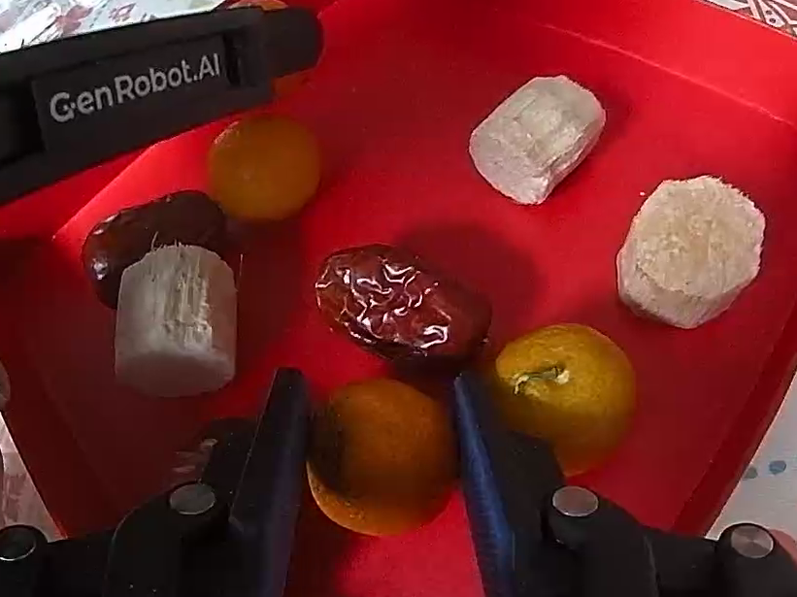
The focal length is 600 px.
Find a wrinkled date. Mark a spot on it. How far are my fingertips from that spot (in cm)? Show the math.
Where the fingertips would meet: at (376, 395), depth ≈ 12.9 cm
Wrinkled date: at (402, 304), depth ≈ 13.2 cm
Ahead = object depth − fingertip depth = 13.2 − 12.9 = 0.3 cm
Right of the fingertips ≈ 0.6 cm
Down from the fingertips ≈ -2.0 cm
Straight-line distance = √(ahead² + right² + down²) = √(0.3² + 0.6² + (-2.0)²) = 2.1 cm
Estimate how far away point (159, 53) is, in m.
0.078
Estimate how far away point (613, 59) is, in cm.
19.7
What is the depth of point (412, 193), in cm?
18.2
